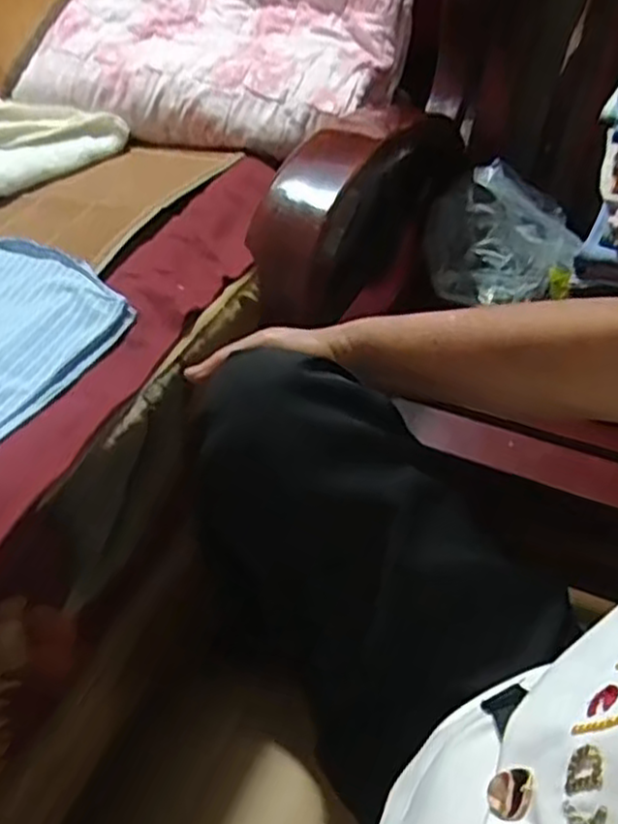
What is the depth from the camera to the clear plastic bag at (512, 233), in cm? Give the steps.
Opposite edges: (423, 241), (581, 241)
True size parallel to the image plane: about 21.4 cm
Apparent size = 581 - 423 = 158 px
Focal length: about 730 px
Distance = focal length * true size / apparent size = 730 * 21.4 / 158 = 98.9 cm
